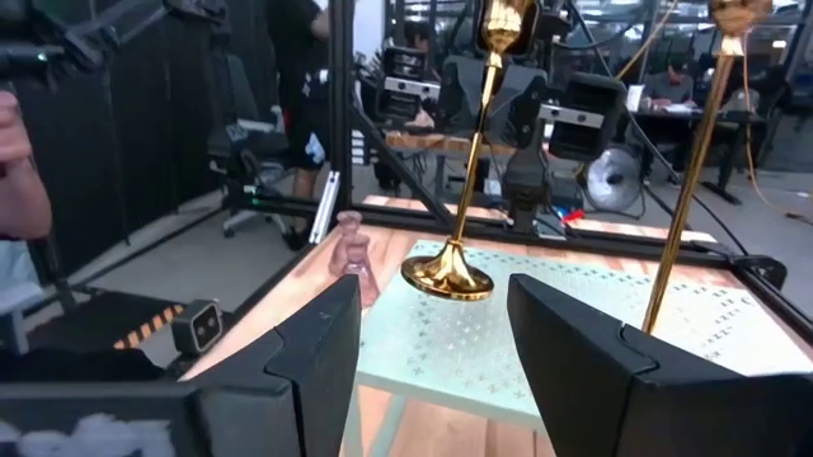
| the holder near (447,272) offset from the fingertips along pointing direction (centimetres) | 15.7 |
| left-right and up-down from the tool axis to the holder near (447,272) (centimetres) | right 1.9 and down 7.2 |
